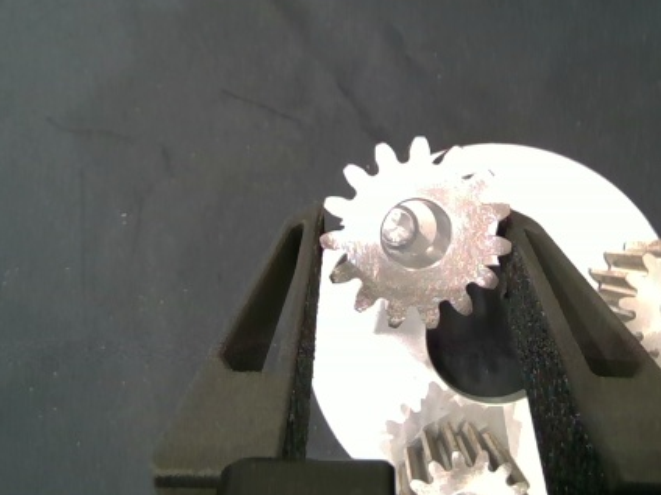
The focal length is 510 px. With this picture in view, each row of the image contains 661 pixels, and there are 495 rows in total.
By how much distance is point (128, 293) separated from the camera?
19.9 centimetres

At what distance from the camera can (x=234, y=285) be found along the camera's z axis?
19.6 cm

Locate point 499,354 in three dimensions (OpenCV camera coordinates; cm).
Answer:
(6.4, 4.0, 18.7)

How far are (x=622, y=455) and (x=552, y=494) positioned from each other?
1.04 inches

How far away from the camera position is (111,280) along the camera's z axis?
0.20 meters

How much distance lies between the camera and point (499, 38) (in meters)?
0.19

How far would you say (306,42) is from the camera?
0.19 meters

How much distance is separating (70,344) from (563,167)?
0.20 meters

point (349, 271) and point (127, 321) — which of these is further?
point (127, 321)

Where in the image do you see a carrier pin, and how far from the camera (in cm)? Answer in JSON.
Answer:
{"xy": [404, 226], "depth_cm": 10.6}

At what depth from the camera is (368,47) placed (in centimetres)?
19.2

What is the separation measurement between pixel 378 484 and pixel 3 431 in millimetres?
198

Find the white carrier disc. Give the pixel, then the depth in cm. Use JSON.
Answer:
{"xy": [572, 206], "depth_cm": 18.0}

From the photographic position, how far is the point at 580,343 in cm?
8.7

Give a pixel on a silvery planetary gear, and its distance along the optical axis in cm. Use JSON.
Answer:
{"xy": [438, 262], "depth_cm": 10.7}

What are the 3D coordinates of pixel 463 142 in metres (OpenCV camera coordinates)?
(0.051, -0.040, 0.190)

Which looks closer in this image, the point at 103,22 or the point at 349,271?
the point at 349,271

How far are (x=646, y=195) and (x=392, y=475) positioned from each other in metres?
0.17

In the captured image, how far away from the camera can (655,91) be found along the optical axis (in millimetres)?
185

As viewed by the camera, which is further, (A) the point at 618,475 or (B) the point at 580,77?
(B) the point at 580,77
